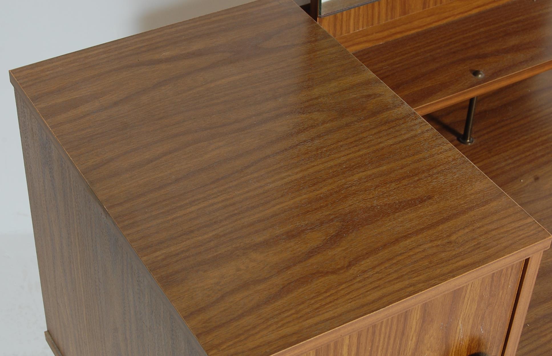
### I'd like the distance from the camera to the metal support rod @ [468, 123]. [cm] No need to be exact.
approximately 191 cm

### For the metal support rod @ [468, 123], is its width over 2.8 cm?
no

